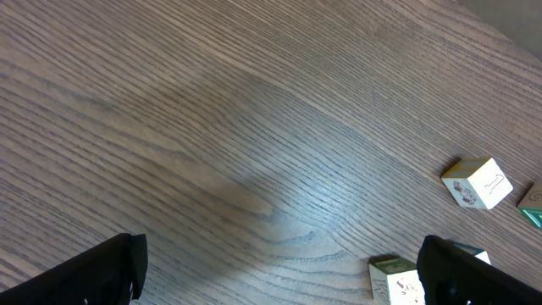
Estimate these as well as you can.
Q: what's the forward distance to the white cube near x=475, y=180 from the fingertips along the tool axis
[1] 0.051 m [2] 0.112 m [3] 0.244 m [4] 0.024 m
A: 2
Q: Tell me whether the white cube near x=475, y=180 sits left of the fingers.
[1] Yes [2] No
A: 2
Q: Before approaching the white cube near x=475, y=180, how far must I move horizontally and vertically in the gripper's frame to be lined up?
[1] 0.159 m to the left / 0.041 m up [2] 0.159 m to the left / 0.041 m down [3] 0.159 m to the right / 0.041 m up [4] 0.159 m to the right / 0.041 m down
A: 4
